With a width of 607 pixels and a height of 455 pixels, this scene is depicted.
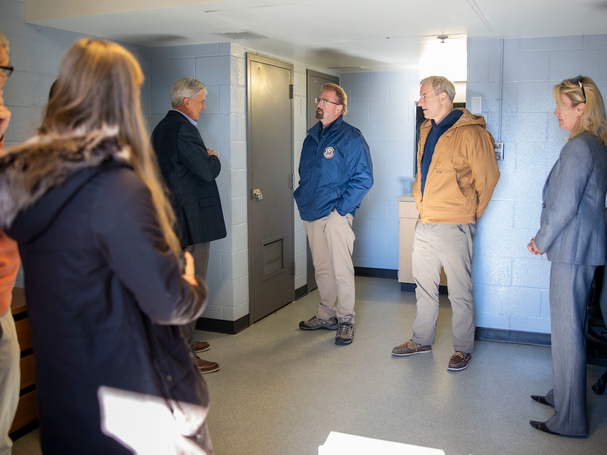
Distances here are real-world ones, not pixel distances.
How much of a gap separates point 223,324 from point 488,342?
1876mm

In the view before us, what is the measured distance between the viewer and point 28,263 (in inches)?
51.5

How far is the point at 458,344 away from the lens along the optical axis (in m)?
3.66

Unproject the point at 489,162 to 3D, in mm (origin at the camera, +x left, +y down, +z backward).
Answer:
(-1098, -385, -3474)

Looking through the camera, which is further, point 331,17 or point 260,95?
point 260,95

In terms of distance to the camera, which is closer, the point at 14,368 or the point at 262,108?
the point at 14,368

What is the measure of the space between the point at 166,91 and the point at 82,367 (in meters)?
3.30

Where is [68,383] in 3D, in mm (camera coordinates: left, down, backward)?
(525, 348, -1323)

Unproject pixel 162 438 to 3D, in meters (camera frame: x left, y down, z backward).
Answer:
(0.33, 0.49, -1.38)

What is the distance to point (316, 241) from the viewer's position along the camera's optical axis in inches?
168

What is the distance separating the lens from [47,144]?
1.26m

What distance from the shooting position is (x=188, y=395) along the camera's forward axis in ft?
4.58

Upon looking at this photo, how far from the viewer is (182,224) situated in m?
3.57

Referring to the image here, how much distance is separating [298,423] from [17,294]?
1.53m

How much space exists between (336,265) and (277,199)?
873 millimetres

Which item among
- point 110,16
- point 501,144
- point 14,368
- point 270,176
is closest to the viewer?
point 14,368

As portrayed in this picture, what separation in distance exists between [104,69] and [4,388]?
1.00 meters

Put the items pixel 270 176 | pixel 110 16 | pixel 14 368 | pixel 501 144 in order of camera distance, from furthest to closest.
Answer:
1. pixel 270 176
2. pixel 501 144
3. pixel 110 16
4. pixel 14 368

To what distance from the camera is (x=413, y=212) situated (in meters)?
5.28

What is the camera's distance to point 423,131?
3.72m

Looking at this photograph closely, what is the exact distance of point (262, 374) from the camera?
138 inches

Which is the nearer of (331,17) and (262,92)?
(331,17)

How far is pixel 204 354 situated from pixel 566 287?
2255 mm
